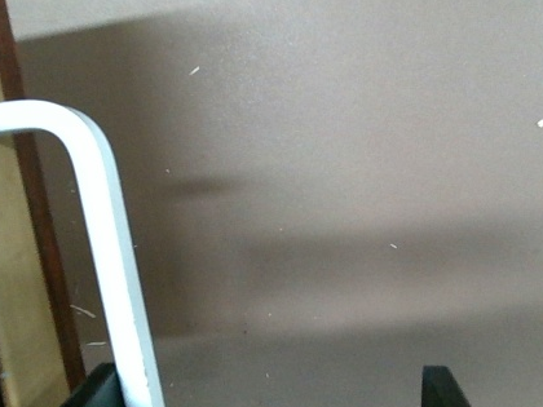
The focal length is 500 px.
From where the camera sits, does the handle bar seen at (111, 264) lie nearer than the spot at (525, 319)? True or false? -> true
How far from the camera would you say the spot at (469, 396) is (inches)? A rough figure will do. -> about 11 inches
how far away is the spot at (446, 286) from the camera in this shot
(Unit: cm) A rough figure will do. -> about 28 centimetres
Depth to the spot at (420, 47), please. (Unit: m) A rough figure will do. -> about 0.26 metres
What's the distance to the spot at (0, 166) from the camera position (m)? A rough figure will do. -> about 0.15 metres
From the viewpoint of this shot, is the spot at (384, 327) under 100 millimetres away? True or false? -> false
